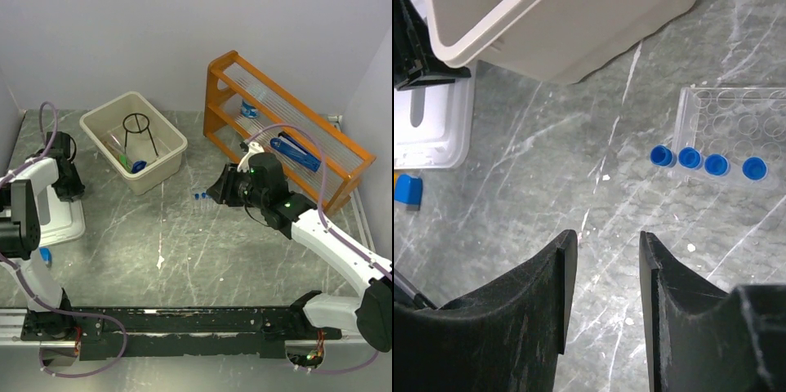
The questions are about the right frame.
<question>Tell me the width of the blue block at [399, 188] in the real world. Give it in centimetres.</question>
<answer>4.3 centimeters.</answer>
